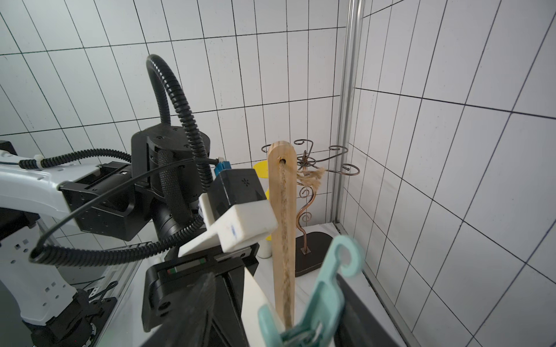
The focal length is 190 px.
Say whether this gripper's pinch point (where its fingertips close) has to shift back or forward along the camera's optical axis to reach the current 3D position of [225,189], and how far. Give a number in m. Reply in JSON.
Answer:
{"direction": "forward", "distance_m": 0.031}

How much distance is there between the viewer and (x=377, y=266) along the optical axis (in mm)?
558

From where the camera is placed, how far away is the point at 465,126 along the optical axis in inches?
11.52

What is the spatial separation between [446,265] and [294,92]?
20.18 inches

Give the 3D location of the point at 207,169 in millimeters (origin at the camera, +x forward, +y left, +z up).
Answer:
(156, 50, 3)

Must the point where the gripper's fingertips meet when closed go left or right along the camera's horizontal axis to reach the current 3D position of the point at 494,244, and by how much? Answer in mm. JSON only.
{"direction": "right", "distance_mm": 315}

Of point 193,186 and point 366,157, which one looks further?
point 366,157

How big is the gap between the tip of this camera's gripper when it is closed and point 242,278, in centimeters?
8.6

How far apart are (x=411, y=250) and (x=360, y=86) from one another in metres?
0.413

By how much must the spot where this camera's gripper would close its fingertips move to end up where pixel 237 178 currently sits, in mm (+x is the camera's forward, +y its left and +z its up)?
(37, 23, 47)

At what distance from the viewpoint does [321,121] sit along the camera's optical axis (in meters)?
0.638

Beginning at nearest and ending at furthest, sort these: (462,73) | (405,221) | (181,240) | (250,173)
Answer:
(250,173) < (181,240) < (462,73) < (405,221)

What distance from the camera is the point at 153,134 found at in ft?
0.608

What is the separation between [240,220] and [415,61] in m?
0.447

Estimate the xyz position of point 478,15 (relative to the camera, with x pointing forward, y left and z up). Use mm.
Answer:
(263, -282, 200)

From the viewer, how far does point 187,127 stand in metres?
0.138

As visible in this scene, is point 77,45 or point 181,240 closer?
point 181,240

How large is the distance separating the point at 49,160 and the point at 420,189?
0.606 meters

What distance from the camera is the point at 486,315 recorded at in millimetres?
292

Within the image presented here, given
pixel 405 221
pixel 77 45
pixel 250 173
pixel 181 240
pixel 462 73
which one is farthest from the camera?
pixel 77 45

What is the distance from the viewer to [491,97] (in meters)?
0.258

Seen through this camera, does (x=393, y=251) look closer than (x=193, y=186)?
No

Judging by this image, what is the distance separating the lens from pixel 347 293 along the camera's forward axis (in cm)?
7.8

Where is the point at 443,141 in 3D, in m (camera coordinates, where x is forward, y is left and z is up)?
(0.331, -0.295, 0.051)

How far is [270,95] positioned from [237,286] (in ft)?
1.697

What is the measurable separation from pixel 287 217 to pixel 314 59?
506 mm

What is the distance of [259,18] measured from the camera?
500 mm
